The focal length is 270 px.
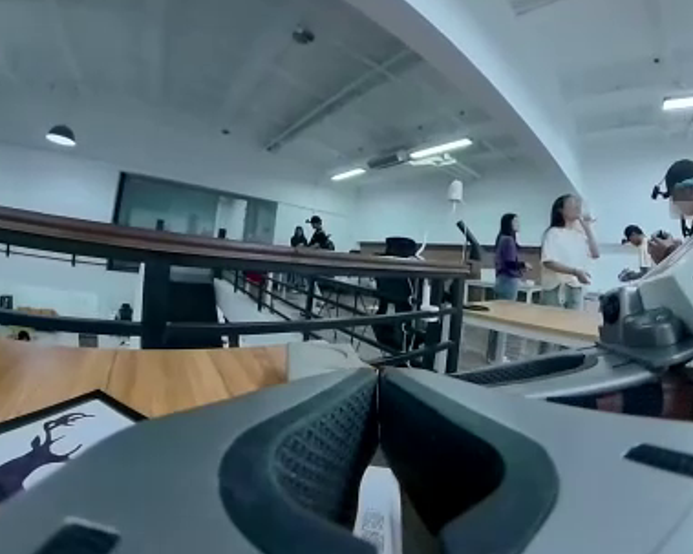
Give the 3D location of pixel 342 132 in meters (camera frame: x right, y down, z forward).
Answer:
(-0.122, -2.961, 5.209)

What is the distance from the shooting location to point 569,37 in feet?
5.875

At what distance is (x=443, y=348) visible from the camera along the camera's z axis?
1.424 meters

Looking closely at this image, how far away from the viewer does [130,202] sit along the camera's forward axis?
5275mm

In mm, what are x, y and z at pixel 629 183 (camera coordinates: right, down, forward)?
(4356, -1290, 2829)

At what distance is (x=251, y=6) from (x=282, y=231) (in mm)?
4894

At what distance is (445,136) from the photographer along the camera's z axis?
4.595 meters

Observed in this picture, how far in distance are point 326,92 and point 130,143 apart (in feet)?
13.549

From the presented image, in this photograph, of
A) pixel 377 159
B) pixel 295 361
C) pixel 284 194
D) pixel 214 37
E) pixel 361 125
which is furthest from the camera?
pixel 284 194

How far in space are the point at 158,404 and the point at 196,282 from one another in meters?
8.191

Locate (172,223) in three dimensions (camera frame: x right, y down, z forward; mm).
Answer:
(-4058, -1119, 5904)

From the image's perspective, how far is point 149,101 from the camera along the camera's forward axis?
4300 millimetres

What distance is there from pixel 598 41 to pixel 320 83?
3.898 m

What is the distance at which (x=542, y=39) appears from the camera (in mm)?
1963

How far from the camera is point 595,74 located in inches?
85.19

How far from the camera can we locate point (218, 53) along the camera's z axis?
302.0 cm

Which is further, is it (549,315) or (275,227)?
(275,227)

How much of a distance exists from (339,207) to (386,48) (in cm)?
461.8

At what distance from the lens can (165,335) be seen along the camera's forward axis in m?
0.683

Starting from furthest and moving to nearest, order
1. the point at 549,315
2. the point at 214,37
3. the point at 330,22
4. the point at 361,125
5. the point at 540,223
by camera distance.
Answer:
the point at 361,125 > the point at 540,223 > the point at 214,37 > the point at 330,22 > the point at 549,315

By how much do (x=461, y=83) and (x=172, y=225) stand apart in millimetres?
6553

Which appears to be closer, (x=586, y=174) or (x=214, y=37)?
(x=214, y=37)

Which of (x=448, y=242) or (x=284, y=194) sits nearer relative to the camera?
(x=448, y=242)
